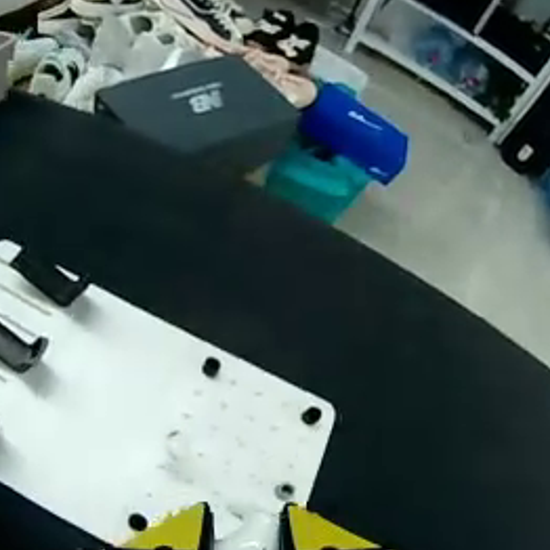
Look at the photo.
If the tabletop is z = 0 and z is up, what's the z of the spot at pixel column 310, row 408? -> 17 millimeters
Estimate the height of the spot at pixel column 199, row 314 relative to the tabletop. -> 0 millimeters
